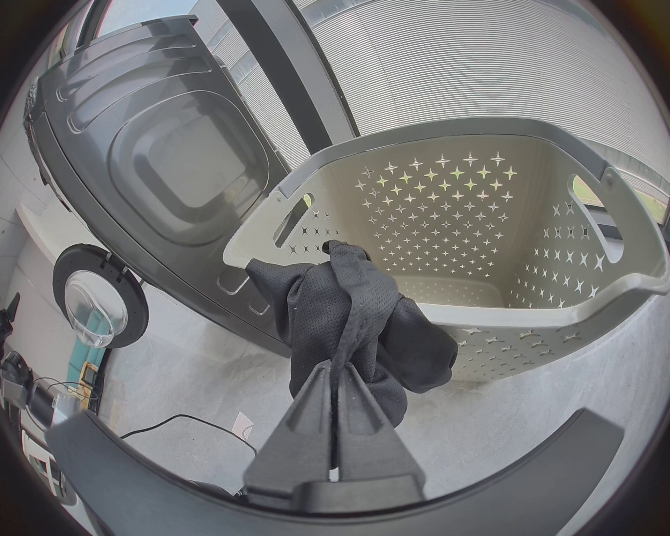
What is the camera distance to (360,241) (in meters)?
0.394

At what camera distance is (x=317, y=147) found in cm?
36.2

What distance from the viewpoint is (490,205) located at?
22.5cm

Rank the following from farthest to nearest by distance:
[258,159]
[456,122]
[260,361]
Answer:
[260,361], [258,159], [456,122]

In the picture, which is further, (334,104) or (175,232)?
(334,104)

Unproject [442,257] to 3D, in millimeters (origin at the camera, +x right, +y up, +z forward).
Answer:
(228, 20, 349)

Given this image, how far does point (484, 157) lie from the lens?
0.179 m

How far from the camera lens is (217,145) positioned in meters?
0.281

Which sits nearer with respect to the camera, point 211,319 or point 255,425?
point 211,319

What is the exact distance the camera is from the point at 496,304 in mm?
317

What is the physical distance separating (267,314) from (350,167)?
0.351 m

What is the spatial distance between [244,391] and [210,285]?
43.5 cm

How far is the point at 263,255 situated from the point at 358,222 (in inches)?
8.27

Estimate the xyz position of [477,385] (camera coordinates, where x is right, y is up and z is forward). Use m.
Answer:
(0.297, -0.249, 0.271)

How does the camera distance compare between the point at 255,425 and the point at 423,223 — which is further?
the point at 255,425

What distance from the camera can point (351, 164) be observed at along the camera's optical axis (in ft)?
0.902

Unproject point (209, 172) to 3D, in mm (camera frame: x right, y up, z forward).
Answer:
(-234, 177, 275)

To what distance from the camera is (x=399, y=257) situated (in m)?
0.402

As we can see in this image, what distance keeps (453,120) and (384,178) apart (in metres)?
0.137

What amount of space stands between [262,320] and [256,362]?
26.3cm

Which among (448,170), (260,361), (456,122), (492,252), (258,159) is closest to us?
(456,122)

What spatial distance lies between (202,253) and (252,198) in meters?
0.163

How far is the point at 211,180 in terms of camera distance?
28.1 cm
